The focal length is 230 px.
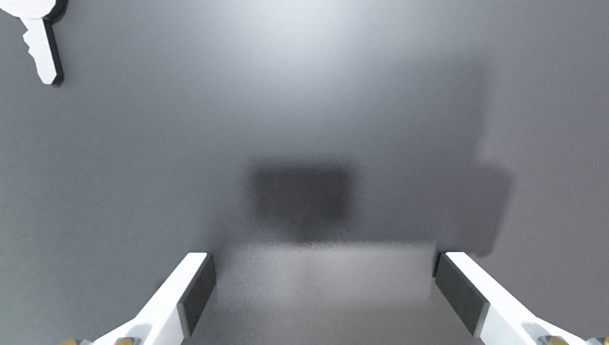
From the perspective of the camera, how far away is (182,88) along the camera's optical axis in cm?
7.9

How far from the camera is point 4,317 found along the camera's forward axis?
0.110m

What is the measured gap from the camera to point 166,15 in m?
0.072

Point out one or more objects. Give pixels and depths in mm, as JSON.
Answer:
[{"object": "key", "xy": [39, 33], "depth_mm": 71}]

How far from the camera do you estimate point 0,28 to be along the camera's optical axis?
0.073m

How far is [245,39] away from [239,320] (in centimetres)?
12.4

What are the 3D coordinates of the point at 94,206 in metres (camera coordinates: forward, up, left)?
(0.093, -0.014, 0.086)

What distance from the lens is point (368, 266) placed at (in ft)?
0.342

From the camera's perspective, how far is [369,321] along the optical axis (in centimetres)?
11.5

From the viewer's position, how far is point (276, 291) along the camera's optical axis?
0.108m

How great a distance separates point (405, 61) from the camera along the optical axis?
0.255 feet

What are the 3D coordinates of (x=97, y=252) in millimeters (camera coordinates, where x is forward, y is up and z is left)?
(99, -35, 91)
